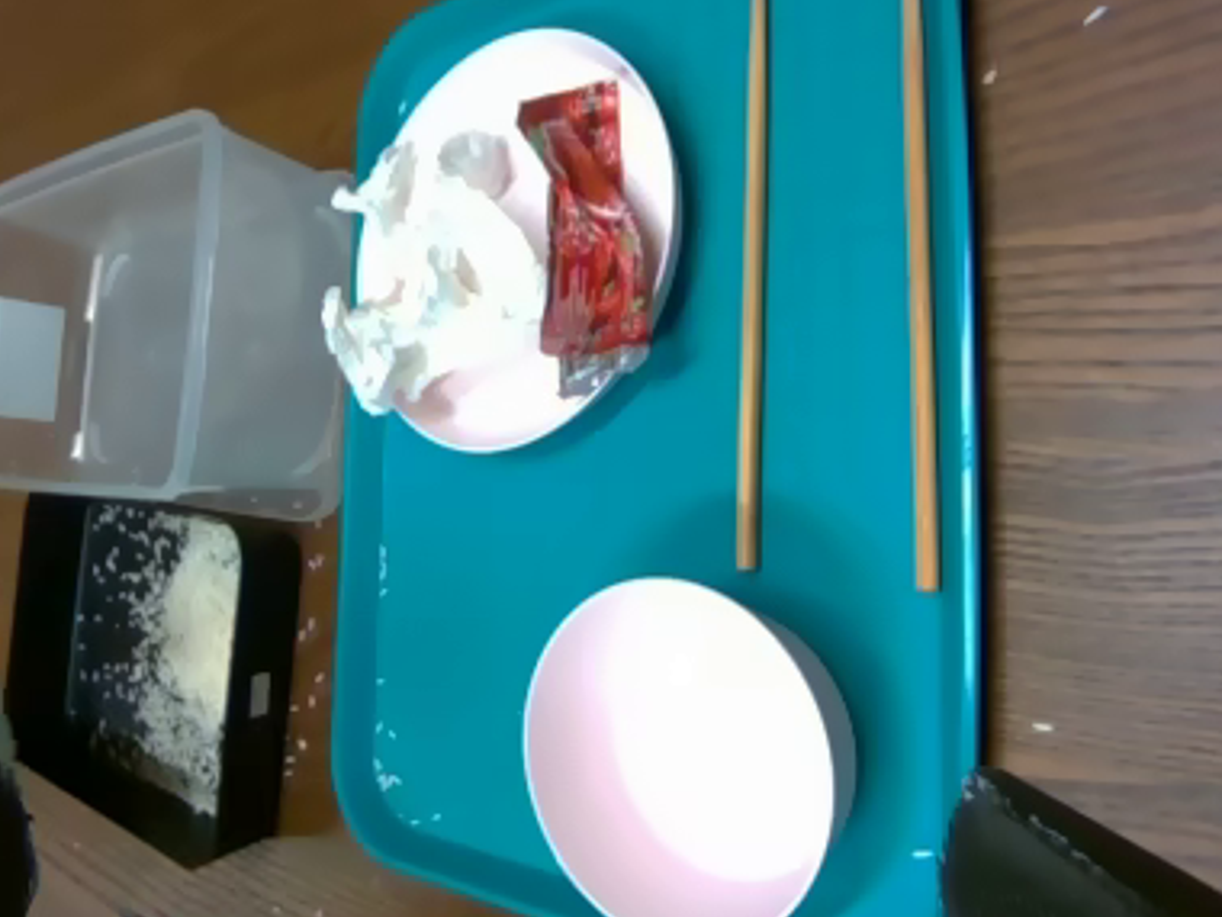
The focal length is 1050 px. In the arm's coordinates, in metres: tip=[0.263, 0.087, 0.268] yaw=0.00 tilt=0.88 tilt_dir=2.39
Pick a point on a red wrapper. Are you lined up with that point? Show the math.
Red wrapper: at (602, 271)
Where the gripper would land if lowered vertically: (1120, 657)
Error right in the image ~ -0.164 m
Error up in the image ~ 0.140 m
Image right, in the arm's axes = (cos(yaw), sin(yaw)) = (cos(0.00), sin(0.00)) = (1.000, 0.000)
Image up, in the arm's axes = (-sin(yaw), cos(yaw)) = (0.000, 1.000)
Move = error right * image right + error up * image up = -0.164 * (1.000, 0.000) + 0.140 * (0.000, 1.000) = (-0.164, 0.140) m
Target = tip + move = (0.263, 0.087) + (-0.164, 0.140) = (0.099, 0.227) m
Length of the move = sqrt((-0.164)**2 + 0.140**2) = 0.216 m
Lined up (within 0.02 m)? 0.216 >= 0.02, so no
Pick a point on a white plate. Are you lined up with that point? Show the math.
White plate: at (487, 410)
Where the gripper would land if lowered vertically: (1120, 657)
Error right in the image ~ -0.245 m
Error up in the image ~ 0.097 m
Image right, in the arm's axes = (cos(yaw), sin(yaw)) = (cos(0.00), sin(0.00)) = (1.000, 0.000)
Image up, in the arm's axes = (-sin(yaw), cos(yaw)) = (0.000, 1.000)
Move = error right * image right + error up * image up = -0.245 * (1.000, 0.000) + 0.097 * (0.000, 1.000) = (-0.245, 0.097) m
Target = tip + move = (0.263, 0.087) + (-0.245, 0.097) = (0.018, 0.184) m
Length of the move = sqrt((-0.245)**2 + 0.097**2) = 0.264 m
Lined up (within 0.02 m)? 0.264 >= 0.02, so no
